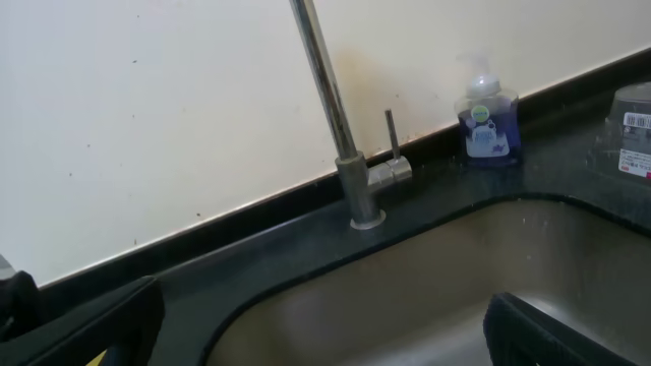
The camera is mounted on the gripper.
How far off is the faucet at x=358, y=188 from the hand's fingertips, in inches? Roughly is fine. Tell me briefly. 13 inches in a straight line.
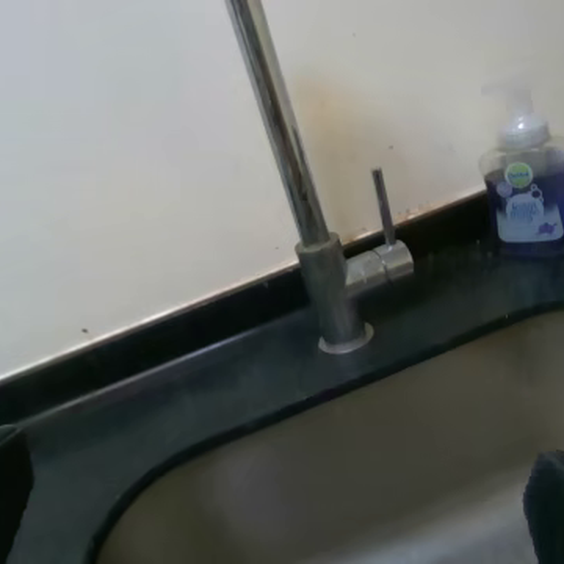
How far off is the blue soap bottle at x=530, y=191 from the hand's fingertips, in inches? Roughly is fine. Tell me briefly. 18 inches in a straight line.
